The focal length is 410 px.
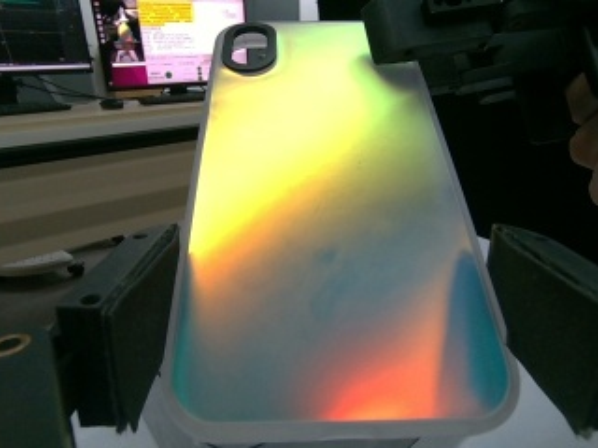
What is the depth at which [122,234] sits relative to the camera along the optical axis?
139.7cm

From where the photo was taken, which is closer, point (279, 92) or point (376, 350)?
point (376, 350)

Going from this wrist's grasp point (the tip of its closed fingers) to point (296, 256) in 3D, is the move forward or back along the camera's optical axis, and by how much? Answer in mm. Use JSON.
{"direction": "back", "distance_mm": 19}

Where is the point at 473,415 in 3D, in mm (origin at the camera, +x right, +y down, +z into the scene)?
(34, 37, 78)

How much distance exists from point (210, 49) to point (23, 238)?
1.027m

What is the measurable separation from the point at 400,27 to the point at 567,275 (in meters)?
0.085

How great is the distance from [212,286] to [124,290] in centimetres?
2.3

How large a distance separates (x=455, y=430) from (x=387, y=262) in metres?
0.036

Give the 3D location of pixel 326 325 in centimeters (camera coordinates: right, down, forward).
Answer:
(0.6, 2.2, 8.6)

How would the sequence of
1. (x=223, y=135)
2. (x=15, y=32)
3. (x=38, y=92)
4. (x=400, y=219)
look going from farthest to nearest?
(x=38, y=92) → (x=15, y=32) → (x=223, y=135) → (x=400, y=219)

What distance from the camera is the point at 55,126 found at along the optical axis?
111.7 centimetres

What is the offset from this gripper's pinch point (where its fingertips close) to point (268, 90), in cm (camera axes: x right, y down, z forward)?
(-1.9, -5.4, 3.2)

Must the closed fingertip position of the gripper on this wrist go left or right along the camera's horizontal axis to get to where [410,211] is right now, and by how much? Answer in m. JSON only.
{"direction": "right", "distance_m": 0.020}

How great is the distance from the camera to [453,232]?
98 millimetres

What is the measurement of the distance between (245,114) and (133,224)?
1.398 m

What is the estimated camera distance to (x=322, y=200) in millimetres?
105

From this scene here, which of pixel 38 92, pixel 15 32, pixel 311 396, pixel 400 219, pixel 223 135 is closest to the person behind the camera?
pixel 311 396

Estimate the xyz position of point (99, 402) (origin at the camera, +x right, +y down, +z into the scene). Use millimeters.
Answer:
(-34, 31, 68)

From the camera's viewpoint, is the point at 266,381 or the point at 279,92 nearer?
the point at 266,381

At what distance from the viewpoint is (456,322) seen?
0.087 meters

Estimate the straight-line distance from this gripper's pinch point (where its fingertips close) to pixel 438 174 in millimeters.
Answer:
37

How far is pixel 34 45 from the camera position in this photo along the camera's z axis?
1.367 m

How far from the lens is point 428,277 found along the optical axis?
0.302ft

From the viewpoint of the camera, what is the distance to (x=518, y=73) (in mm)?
185

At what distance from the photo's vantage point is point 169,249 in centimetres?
8.7

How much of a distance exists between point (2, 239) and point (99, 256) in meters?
0.702

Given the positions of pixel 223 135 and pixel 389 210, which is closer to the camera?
pixel 389 210
